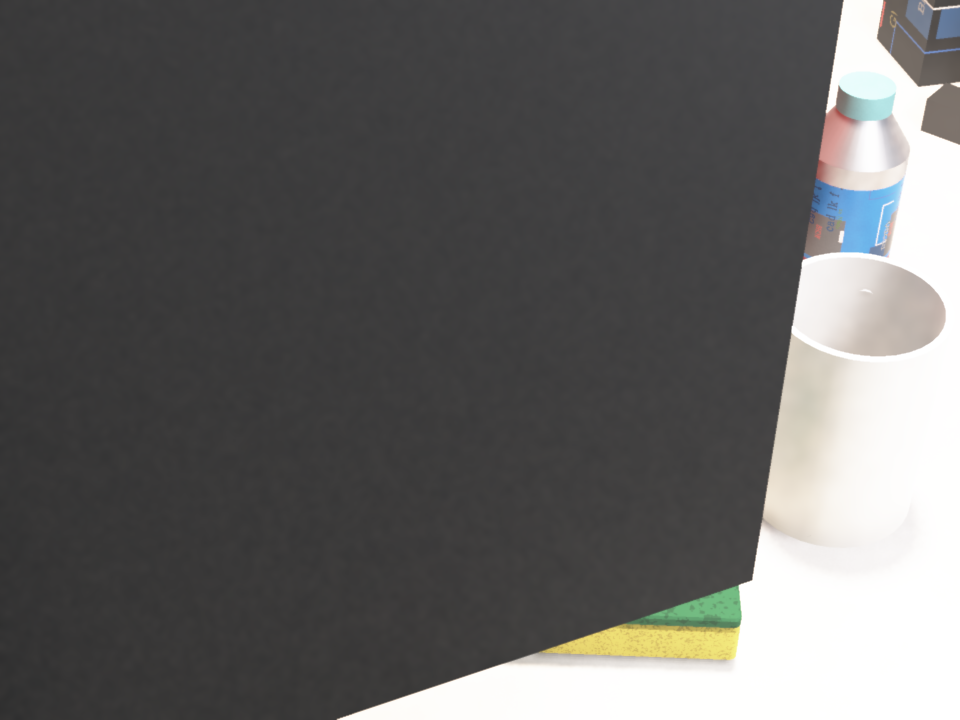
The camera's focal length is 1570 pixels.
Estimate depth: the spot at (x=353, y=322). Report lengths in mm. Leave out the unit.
445
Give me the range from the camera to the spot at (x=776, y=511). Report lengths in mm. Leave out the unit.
732
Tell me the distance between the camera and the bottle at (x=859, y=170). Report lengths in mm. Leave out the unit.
825
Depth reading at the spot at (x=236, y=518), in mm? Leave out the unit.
473
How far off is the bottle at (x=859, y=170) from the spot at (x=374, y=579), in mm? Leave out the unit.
425
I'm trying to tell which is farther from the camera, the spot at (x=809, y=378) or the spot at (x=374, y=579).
spot at (x=809, y=378)
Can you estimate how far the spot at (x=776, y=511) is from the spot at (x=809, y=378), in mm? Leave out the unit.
85
